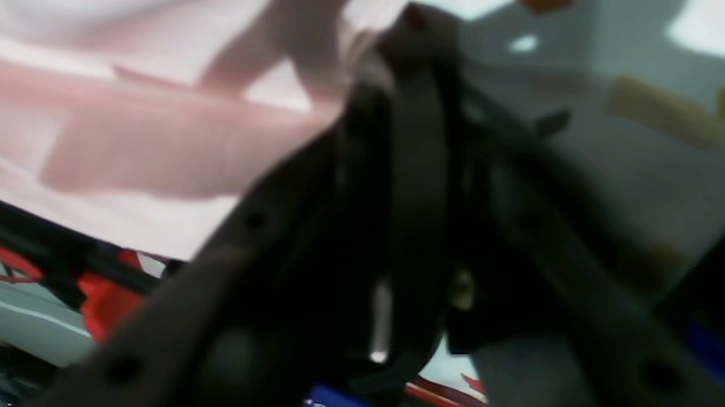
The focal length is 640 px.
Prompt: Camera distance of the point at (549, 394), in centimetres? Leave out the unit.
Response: 7.4

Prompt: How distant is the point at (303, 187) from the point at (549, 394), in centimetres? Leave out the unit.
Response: 4.3

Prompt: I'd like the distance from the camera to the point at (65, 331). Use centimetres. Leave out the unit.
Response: 35.0

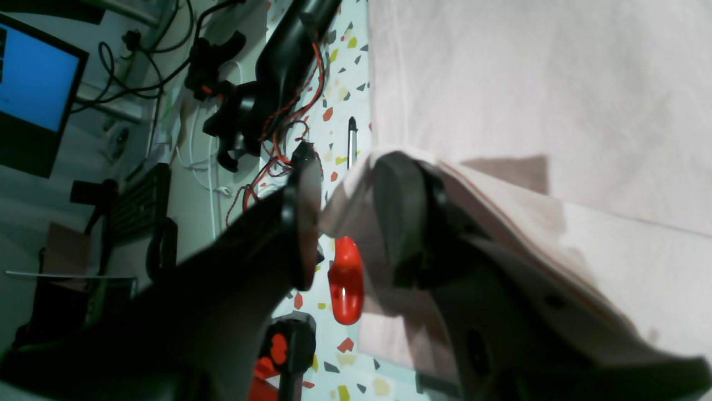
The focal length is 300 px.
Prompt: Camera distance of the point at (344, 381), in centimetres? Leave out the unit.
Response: 21.4

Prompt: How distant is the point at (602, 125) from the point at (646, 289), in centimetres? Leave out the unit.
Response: 7.1

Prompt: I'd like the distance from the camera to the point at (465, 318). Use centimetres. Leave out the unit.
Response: 7.7

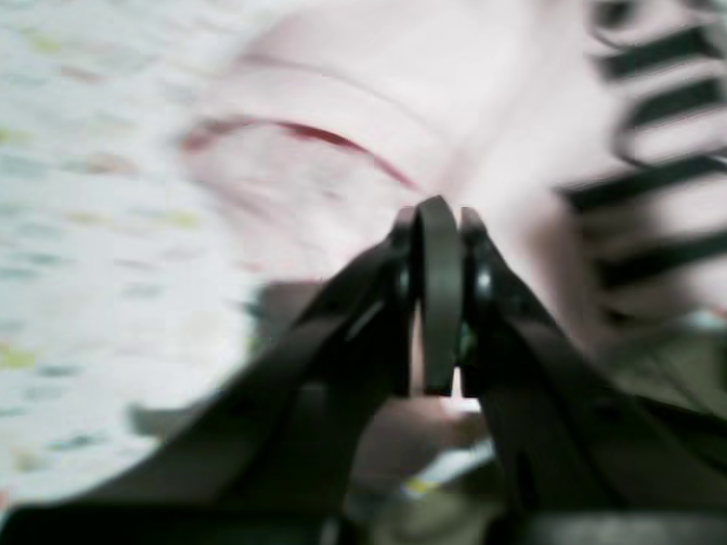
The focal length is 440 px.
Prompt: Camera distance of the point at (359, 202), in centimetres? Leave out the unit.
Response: 22.4

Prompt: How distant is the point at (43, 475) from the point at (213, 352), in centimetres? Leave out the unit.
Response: 9.6

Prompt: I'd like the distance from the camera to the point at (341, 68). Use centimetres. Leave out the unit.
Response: 24.0

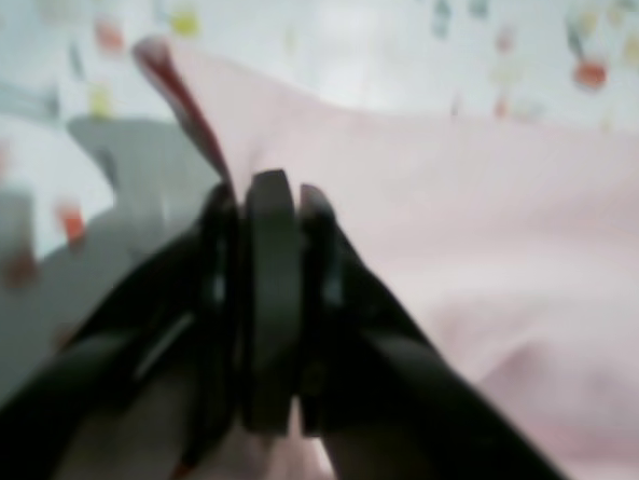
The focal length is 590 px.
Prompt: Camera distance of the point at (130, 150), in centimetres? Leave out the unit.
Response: 17.2

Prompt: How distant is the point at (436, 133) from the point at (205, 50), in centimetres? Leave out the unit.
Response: 8.0

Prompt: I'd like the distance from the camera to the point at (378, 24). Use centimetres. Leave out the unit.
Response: 21.1

